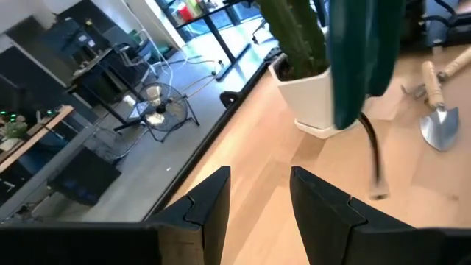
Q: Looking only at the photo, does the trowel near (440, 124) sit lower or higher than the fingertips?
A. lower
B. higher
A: B. higher
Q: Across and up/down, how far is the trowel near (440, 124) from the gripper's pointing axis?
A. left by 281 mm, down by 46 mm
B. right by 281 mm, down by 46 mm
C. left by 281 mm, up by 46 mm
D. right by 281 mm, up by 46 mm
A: B. right by 281 mm, down by 46 mm
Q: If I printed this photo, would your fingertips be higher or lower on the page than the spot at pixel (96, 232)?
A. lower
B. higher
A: B. higher
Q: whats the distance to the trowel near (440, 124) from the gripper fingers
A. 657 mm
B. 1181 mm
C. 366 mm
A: C. 366 mm
